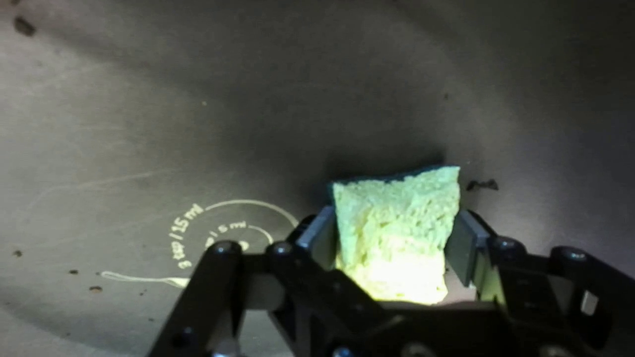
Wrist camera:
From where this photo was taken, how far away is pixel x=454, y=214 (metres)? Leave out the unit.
0.148
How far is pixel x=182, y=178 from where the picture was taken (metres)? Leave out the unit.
0.138
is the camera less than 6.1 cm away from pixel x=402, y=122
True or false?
false
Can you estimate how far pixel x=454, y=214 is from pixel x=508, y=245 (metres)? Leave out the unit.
0.031
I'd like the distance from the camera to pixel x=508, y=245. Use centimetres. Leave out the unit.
11.9
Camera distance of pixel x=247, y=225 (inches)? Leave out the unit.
6.3
